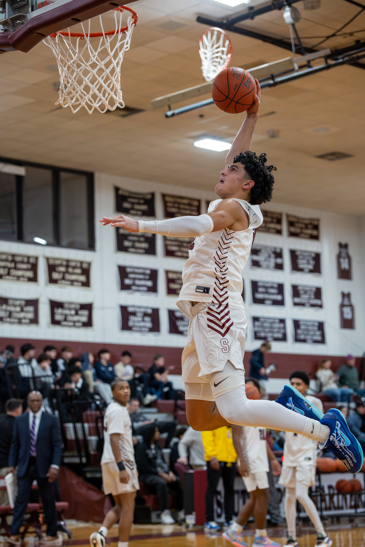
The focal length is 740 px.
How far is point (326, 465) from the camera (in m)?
11.58
